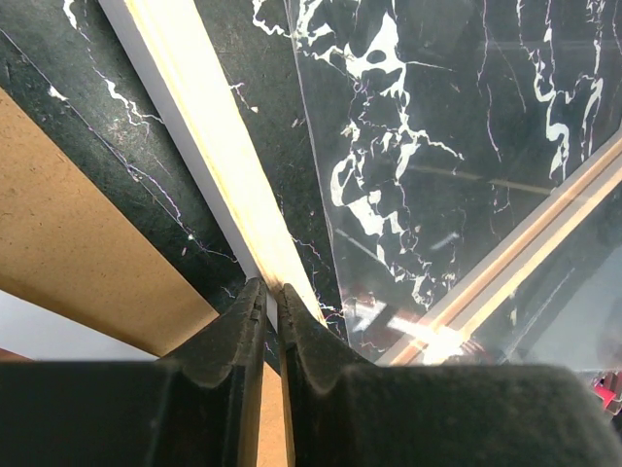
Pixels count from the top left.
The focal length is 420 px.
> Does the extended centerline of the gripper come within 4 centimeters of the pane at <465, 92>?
Nope.
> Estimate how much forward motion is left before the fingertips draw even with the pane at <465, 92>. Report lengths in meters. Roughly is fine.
Approx. 0.10 meters.
